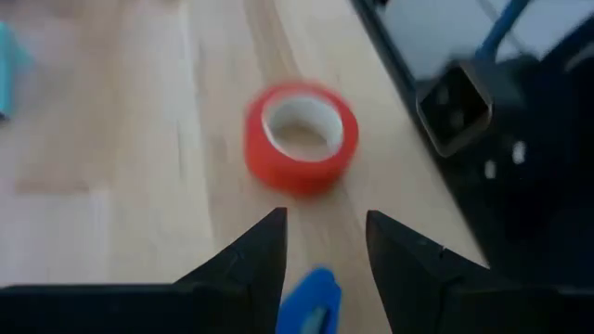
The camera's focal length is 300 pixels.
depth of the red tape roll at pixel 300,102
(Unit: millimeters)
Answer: 170 millimeters
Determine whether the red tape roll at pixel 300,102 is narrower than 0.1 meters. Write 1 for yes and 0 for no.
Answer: 1
